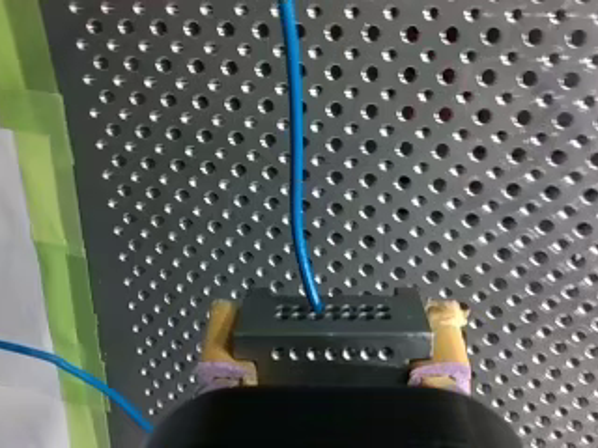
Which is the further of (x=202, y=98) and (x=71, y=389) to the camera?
(x=71, y=389)

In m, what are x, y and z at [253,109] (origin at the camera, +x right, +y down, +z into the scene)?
(-0.025, -0.064, 0.316)

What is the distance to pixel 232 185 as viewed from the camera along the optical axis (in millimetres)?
341

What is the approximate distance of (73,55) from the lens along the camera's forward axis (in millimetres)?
333

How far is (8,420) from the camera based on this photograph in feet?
1.608

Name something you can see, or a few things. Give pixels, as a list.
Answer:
- blue cable (298, 168)

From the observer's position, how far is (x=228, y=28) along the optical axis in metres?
0.306

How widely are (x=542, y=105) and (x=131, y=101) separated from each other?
22.6cm

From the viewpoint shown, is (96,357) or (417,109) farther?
(96,357)

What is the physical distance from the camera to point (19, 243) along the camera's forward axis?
1.323 ft

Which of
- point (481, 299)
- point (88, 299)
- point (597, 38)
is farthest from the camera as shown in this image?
point (88, 299)

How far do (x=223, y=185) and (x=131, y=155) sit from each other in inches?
2.28

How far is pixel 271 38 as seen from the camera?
0.976ft

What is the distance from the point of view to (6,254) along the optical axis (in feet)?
1.349

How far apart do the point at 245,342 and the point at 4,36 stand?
0.312 m

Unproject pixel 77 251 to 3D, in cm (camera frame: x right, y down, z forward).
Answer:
(-15.0, 1.9, 39.2)

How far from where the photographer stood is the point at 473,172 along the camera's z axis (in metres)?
0.297

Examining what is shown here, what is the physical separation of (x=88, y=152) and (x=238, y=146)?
99 millimetres
